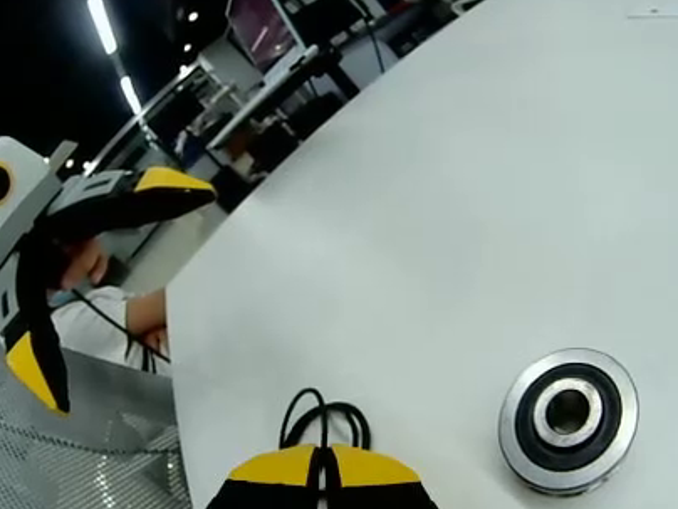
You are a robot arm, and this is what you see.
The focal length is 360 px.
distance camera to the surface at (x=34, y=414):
7 inches
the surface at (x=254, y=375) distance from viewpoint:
8 inches
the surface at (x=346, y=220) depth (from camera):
11 inches
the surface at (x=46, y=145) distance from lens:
111 inches
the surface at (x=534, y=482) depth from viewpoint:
3 inches
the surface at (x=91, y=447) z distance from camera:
8 inches
